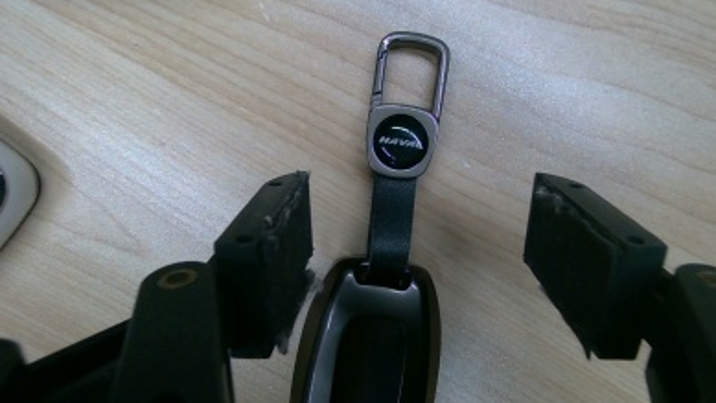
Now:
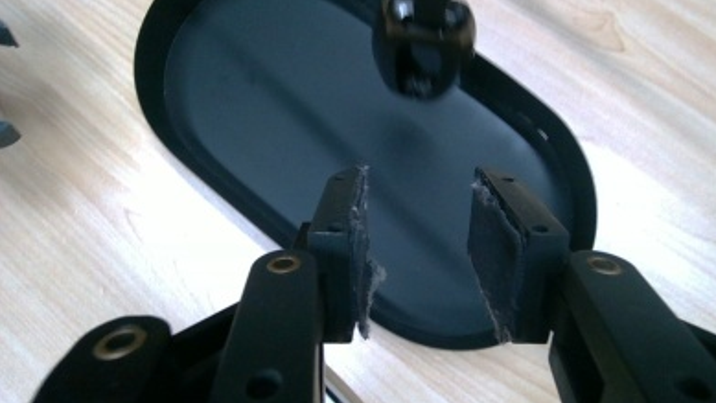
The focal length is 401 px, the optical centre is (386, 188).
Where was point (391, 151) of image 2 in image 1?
out of view
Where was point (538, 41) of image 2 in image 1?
out of view
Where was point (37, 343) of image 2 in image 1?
out of view
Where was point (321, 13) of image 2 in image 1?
out of view
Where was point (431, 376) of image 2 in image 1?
[119, 32]
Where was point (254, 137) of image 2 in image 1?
out of view
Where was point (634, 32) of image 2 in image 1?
out of view
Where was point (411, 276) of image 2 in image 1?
out of view
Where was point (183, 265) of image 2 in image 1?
out of view
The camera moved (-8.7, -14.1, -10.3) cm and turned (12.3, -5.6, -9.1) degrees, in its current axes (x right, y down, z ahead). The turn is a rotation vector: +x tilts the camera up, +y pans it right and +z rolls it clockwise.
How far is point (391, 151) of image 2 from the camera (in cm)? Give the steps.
Match in image 1: out of view, so can't triangulate
Estimated depth ≈ 25.1 cm
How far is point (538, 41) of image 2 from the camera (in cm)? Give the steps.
Match in image 1: out of view, so can't triangulate
Estimated depth ≈ 26.0 cm
